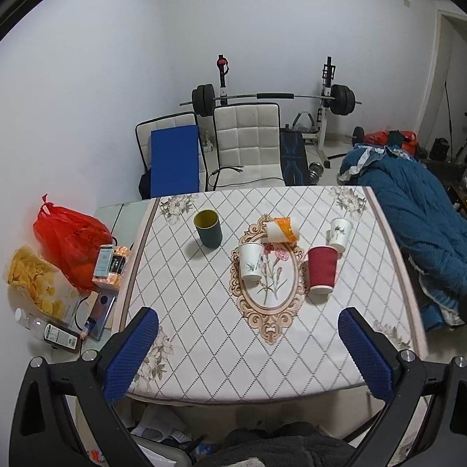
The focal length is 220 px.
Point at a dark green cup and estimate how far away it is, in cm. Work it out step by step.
Position in the image: (206, 221)
Edges: (204, 210), (212, 248)
Size in pixels = sqrt((212 - 204)^2 + (248 - 210)^2) = 39 px
Physical size: about 11.8 cm
Distance from the camera = focal length * physical size / size in pixels = 220 * 11.8 / 39 = 66.6 cm
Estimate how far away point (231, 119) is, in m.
1.177
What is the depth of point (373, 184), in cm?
147.7
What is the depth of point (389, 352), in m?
0.071
